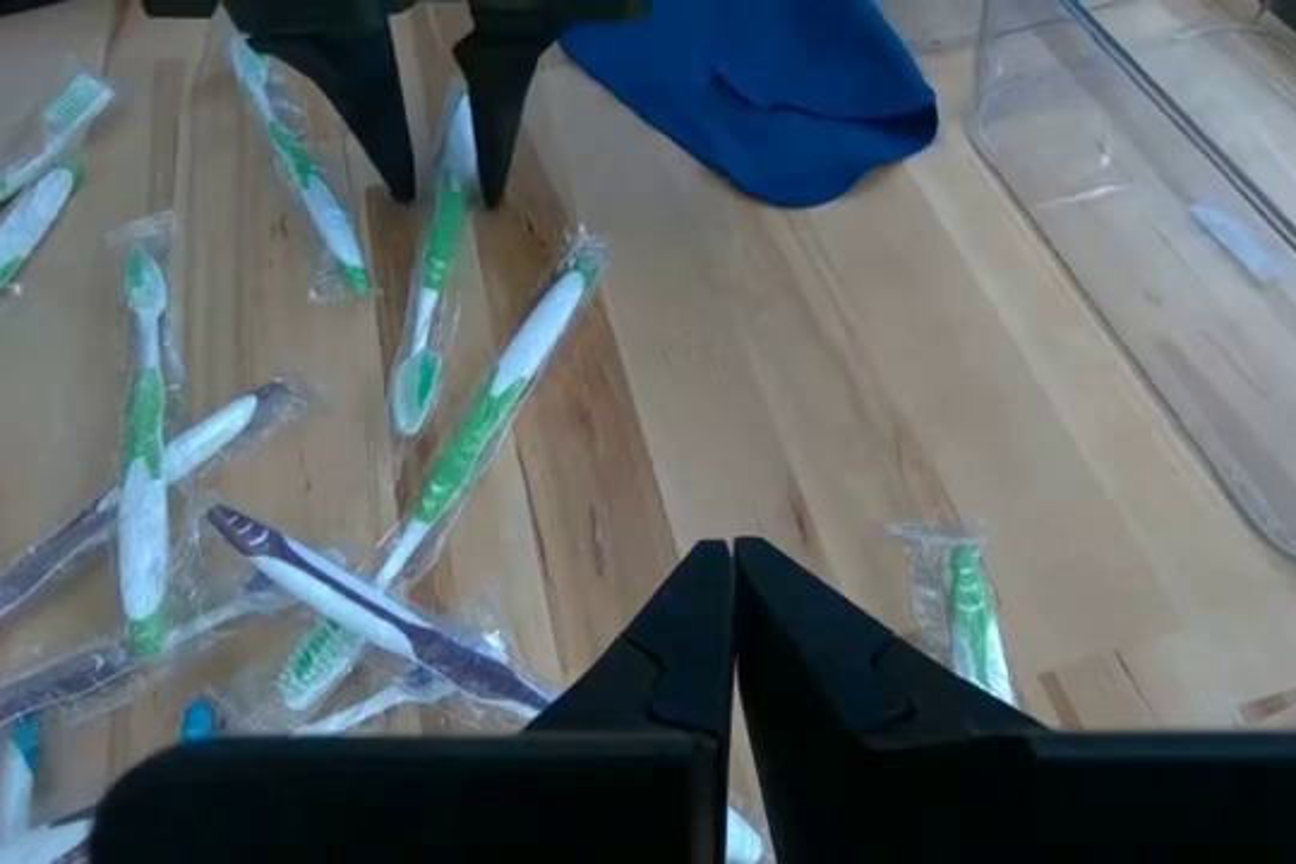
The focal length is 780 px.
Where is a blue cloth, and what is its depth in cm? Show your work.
Pixel: (778, 82)
Endpoints: (625, 103), (934, 103)
Size in the image = 934 - 625 = 309 px
True size: about 13.3 cm
Depth = focal length * true size / size in the image = 780 * 13.3 / 309 = 33.6 cm
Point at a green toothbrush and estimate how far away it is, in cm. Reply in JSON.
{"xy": [325, 656], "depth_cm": 22.0}
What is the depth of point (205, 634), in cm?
23.8
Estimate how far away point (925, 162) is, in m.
0.314
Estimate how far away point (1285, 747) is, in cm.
3.5
